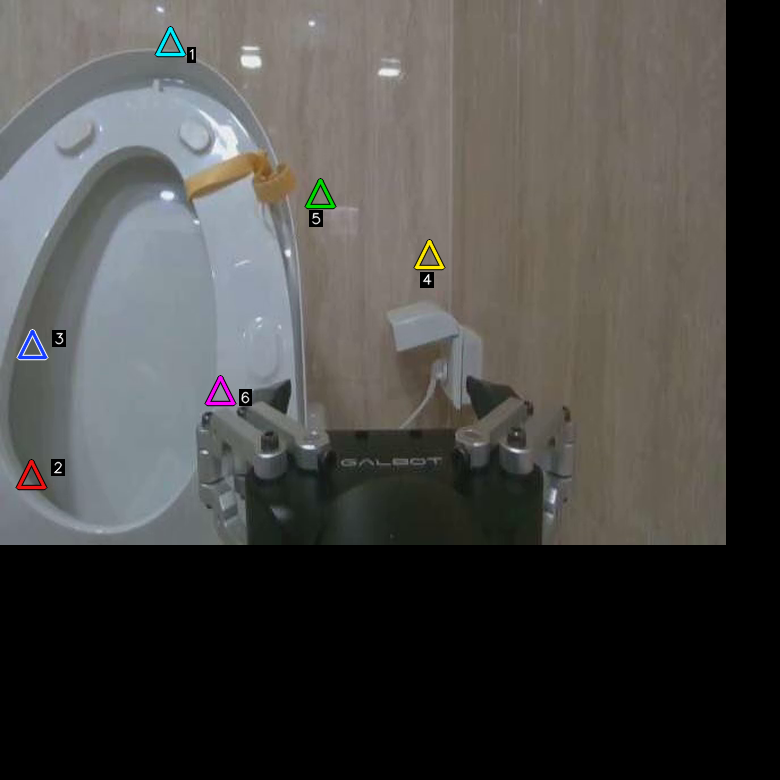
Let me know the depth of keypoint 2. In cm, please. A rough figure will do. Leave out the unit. 36
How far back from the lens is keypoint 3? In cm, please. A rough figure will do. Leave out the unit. 37
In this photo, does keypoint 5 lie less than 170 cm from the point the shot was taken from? yes
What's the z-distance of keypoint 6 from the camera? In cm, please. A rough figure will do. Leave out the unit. 36
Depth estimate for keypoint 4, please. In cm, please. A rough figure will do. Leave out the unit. 74
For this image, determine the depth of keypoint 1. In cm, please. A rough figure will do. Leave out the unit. 67
